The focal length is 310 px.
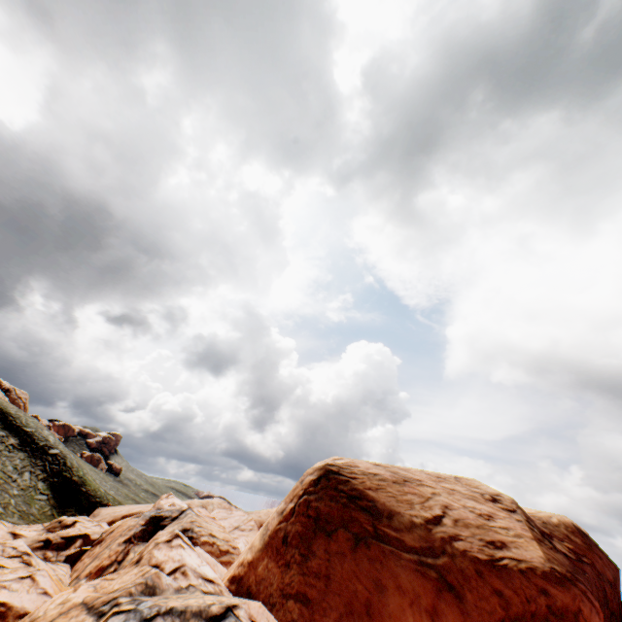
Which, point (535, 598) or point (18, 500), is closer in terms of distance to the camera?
point (535, 598)

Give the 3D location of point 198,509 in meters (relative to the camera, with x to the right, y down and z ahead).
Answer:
(-7.79, 13.79, 21.58)

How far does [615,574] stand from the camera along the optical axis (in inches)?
610

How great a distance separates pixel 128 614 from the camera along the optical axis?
25.1 ft

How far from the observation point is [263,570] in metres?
10.2

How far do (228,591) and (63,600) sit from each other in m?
5.16

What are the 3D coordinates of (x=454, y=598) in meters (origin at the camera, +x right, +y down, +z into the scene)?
(3.69, 7.40, 8.02)

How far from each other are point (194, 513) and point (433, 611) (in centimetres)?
1751

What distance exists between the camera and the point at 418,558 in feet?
28.7

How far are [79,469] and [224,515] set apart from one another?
2843 centimetres

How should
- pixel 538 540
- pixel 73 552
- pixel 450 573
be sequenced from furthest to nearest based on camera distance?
pixel 73 552, pixel 538 540, pixel 450 573

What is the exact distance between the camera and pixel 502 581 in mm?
8359

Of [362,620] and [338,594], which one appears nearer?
[362,620]

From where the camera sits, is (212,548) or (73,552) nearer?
(212,548)

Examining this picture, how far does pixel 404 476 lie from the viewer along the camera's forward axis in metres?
12.7

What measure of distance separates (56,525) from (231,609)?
28.6m

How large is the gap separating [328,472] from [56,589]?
13.2 metres

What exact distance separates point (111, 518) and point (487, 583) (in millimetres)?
35993

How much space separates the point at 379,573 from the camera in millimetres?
8406

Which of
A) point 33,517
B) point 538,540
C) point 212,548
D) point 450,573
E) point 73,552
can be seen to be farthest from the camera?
point 33,517

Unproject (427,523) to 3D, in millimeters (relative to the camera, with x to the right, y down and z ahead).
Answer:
(3650, 6673, 9773)

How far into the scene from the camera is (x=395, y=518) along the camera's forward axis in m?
9.77

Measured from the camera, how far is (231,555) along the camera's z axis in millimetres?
18266
